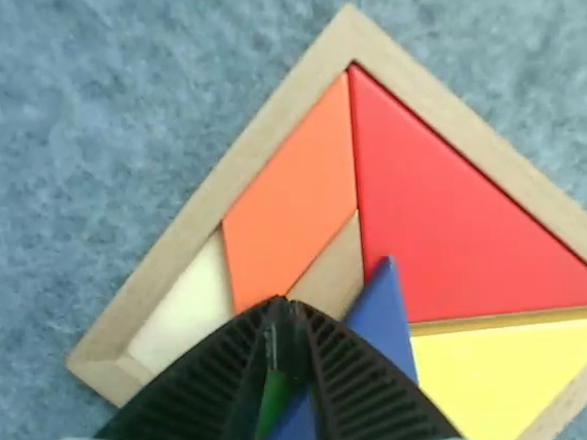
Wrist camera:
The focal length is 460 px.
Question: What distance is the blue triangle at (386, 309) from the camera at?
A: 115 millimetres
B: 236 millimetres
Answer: A: 115 millimetres

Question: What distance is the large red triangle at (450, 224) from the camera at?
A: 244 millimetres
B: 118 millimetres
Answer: B: 118 millimetres

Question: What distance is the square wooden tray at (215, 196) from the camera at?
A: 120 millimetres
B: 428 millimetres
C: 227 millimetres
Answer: A: 120 millimetres

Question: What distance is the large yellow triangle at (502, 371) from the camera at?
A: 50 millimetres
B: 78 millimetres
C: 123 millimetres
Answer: C: 123 millimetres

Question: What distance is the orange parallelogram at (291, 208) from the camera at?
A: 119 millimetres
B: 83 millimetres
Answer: A: 119 millimetres

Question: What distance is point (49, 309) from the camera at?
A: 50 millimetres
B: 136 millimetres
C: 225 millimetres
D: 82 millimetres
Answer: B: 136 millimetres

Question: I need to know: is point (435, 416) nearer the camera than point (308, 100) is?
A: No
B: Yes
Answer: B: Yes

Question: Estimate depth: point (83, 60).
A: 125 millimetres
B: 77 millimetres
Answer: A: 125 millimetres

